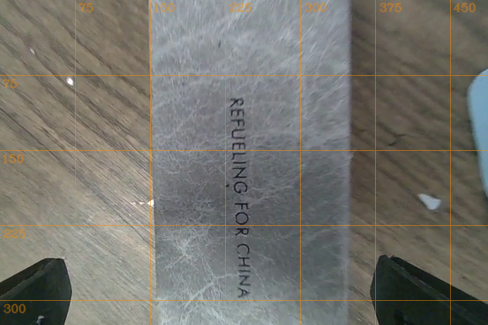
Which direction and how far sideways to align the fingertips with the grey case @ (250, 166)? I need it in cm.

Right: 1.0 centimetres

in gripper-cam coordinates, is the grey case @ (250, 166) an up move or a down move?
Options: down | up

up

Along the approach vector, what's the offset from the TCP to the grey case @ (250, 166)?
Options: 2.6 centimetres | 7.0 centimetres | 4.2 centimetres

2.6 centimetres

